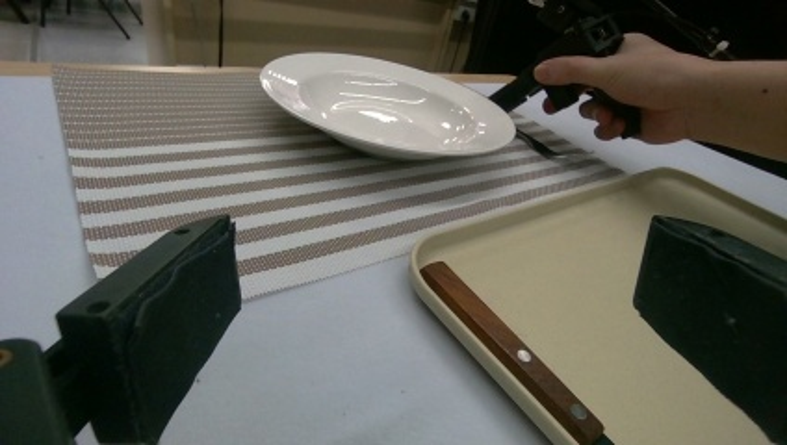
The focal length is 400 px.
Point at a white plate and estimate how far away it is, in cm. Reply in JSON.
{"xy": [398, 112], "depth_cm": 39.2}
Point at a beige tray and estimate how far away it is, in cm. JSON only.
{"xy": [544, 258], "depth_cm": 24.8}
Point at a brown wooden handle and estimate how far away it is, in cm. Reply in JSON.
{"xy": [516, 356], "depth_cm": 16.6}
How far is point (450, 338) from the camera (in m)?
0.185
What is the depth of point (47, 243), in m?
0.176
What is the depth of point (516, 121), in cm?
47.9
